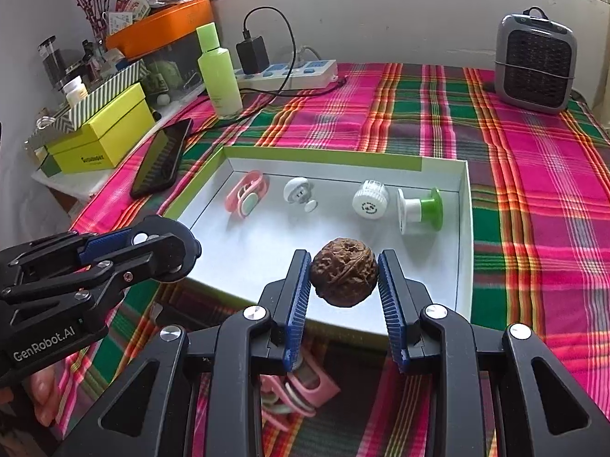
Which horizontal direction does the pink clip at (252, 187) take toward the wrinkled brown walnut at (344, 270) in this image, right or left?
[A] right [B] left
[A]

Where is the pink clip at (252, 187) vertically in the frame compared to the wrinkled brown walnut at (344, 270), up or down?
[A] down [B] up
[B]

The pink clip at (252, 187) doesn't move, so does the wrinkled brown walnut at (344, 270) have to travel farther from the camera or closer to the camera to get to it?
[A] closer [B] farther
[B]

